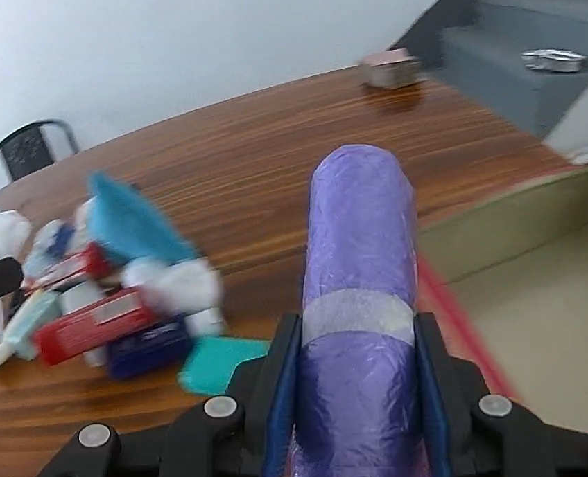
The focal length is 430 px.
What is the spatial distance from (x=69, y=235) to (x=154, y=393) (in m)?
0.235

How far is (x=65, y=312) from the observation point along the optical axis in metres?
0.332

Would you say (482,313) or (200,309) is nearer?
(482,313)

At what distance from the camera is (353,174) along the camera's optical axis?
13.0 centimetres

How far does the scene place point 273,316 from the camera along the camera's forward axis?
294mm

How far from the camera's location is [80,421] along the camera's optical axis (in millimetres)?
251

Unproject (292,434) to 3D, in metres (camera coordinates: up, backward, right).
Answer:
(-0.048, -0.097, -0.002)

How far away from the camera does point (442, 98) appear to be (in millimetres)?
563

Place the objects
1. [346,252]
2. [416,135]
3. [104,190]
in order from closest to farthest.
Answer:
1. [346,252]
2. [104,190]
3. [416,135]

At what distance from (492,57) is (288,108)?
1.068 m

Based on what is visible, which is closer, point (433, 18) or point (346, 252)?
point (346, 252)

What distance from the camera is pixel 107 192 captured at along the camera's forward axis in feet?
0.920

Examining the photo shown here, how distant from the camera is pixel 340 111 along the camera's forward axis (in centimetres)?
61.4

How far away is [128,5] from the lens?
1.646 metres

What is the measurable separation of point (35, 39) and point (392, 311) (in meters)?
2.286

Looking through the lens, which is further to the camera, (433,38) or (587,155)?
(433,38)

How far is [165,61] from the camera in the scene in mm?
1814

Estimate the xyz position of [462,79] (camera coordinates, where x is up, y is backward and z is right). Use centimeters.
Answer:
(69.5, -166.4, 72.3)

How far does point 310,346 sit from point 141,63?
2.037 meters

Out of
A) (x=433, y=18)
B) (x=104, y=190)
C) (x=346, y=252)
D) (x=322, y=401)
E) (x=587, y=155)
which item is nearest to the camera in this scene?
(x=322, y=401)

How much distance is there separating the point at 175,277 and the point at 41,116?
2.124m

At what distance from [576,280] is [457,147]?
0.232m

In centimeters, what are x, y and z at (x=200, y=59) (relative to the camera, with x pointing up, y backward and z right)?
(81.4, -182.3, -45.5)
